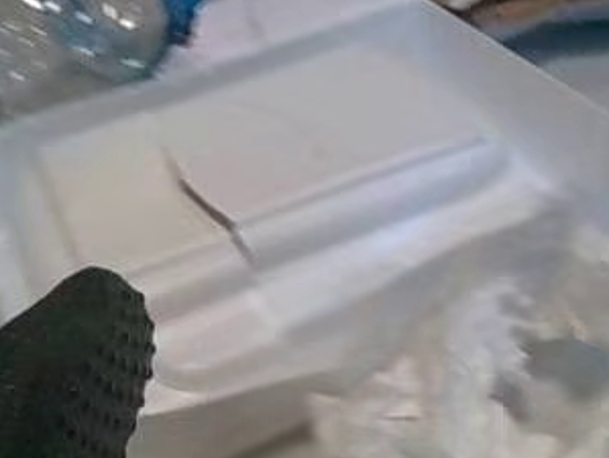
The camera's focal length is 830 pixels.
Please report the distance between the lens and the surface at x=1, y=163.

approximately 20.9 centimetres

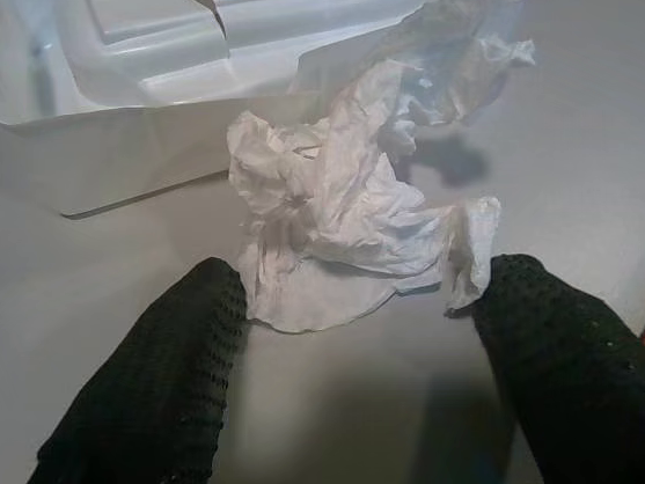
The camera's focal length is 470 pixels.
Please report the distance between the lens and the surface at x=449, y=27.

approximately 9.4 centimetres

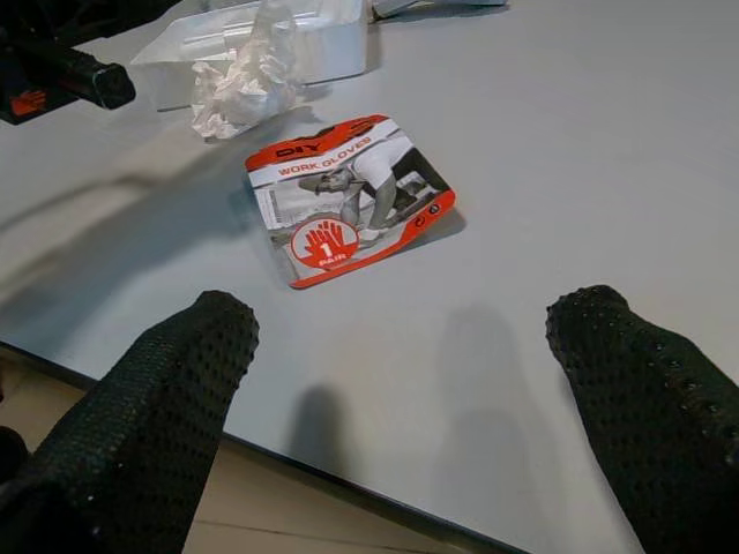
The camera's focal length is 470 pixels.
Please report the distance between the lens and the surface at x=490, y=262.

approximately 16.4 centimetres

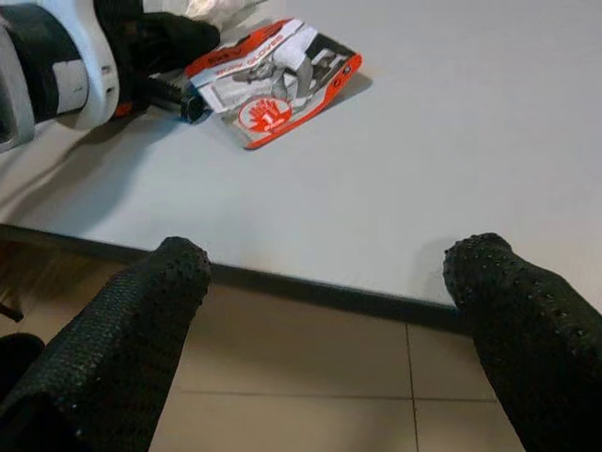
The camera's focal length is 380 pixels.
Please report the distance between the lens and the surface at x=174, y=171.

approximately 18.3 centimetres

